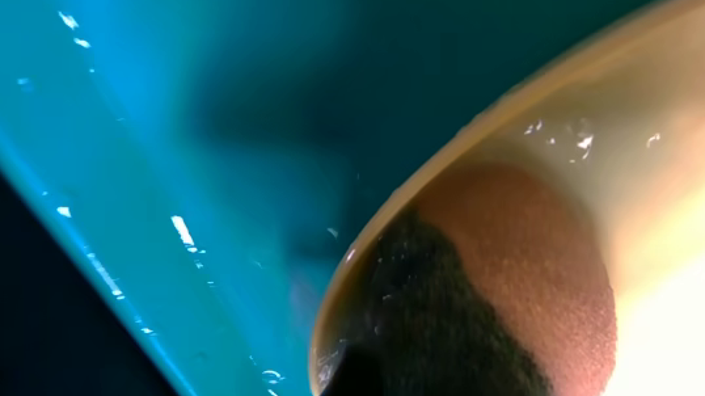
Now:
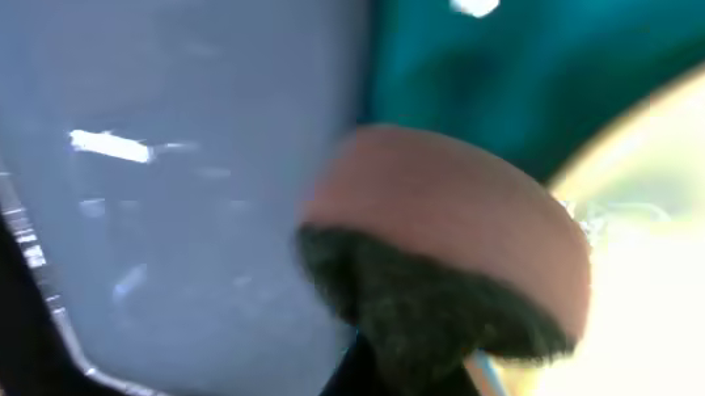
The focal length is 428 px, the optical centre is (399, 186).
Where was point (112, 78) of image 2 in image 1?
out of view
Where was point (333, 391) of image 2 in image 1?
on the gripper
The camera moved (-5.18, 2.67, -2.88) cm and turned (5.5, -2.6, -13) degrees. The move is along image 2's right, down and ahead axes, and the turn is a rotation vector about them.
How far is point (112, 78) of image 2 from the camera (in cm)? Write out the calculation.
Match in image 1: out of view, so can't triangulate
Estimated depth ≈ 14.0 cm
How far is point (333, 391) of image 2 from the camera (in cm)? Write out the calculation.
Match in image 1: it moves with the camera, so can't triangulate
Estimated depth ≈ 6.2 cm
